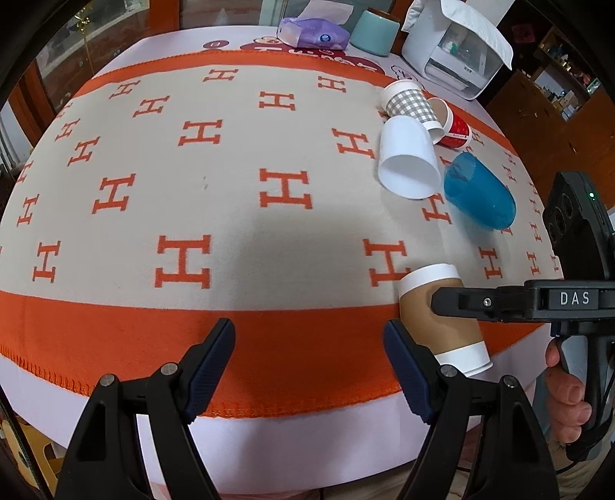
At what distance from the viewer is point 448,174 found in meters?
0.259

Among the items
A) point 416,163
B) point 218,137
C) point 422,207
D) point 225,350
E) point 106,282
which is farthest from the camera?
point 422,207

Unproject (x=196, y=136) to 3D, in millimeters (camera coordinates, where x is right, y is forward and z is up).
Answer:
(-116, 207, 133)

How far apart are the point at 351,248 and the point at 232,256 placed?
0.098 m

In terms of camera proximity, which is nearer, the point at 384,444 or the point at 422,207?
the point at 384,444

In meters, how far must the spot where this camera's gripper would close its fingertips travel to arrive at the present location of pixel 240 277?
0.067

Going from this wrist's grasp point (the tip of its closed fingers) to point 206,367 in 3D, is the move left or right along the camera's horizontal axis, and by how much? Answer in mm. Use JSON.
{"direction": "left", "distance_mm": 38}

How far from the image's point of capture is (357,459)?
13.9 centimetres

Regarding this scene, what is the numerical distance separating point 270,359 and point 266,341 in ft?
0.044

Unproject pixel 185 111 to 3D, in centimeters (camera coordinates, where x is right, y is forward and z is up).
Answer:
(-14.6, 21.8, 18.1)

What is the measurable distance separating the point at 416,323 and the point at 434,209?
0.497 ft

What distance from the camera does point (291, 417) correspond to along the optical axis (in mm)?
143

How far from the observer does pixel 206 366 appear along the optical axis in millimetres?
79

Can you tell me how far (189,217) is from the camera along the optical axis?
6.97 inches

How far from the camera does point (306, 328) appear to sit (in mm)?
169

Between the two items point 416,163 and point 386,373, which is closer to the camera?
point 386,373

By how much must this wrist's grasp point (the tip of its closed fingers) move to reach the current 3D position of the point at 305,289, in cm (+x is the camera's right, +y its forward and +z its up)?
(0.0, 4.8, 1.3)

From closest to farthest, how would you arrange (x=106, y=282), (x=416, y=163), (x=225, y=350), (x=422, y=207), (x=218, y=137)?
(x=225, y=350)
(x=106, y=282)
(x=416, y=163)
(x=218, y=137)
(x=422, y=207)

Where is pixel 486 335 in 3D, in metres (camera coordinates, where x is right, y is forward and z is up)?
(0.206, 0.203, -0.084)

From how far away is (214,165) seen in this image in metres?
0.199

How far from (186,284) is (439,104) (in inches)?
15.20

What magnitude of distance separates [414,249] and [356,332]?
0.337ft

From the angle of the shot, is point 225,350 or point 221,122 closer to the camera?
point 225,350

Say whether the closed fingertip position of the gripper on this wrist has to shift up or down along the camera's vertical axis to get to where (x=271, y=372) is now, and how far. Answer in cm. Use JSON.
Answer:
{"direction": "down", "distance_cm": 4.3}

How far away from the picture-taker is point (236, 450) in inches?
4.91

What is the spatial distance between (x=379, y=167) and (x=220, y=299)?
186 mm

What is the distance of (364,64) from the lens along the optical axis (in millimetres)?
372
